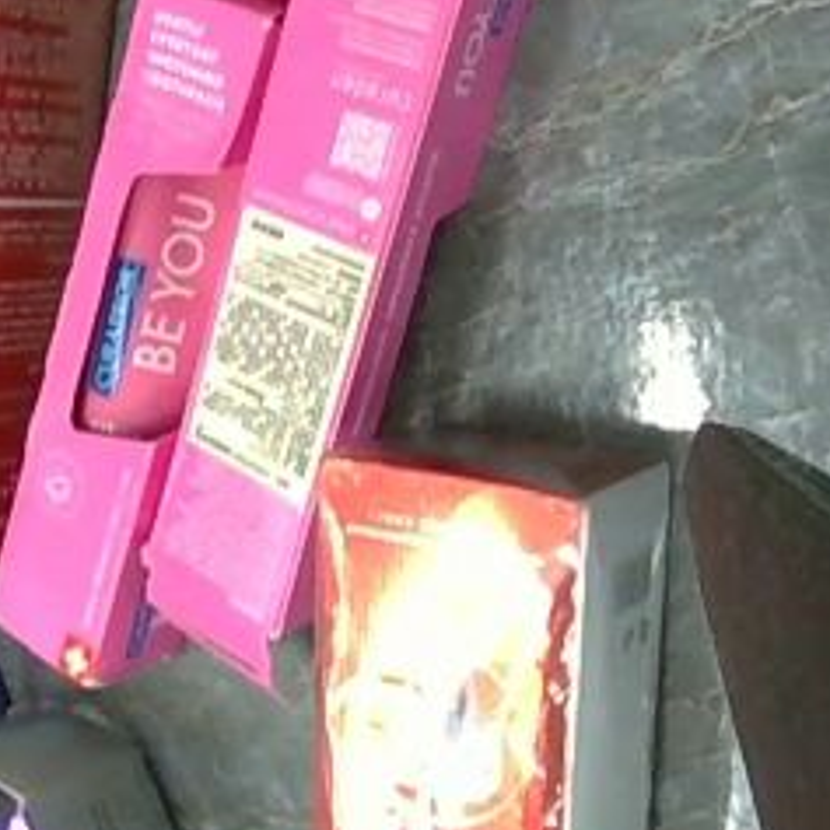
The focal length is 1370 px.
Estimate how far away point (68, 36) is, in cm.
33.1
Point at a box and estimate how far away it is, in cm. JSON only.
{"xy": [485, 572], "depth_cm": 24.2}
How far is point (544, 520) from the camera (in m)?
0.235
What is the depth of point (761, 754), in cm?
12.7
